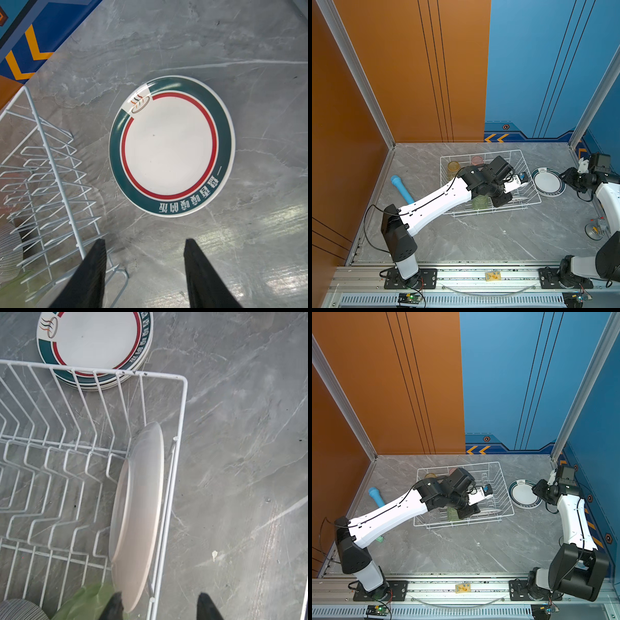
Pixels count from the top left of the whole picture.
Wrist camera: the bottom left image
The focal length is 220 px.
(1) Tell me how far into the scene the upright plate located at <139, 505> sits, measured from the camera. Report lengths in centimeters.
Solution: It's 17.3 cm away.
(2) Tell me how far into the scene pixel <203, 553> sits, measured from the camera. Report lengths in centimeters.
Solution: It's 30.0 cm away.
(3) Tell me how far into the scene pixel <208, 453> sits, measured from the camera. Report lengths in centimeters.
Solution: It's 33.0 cm away.
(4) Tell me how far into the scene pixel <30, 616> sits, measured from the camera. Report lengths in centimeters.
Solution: It's 26.6 cm away.
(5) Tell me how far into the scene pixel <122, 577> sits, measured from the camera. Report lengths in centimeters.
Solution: It's 17.9 cm away.
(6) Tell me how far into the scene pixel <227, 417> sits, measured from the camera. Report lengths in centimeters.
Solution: It's 33.8 cm away.
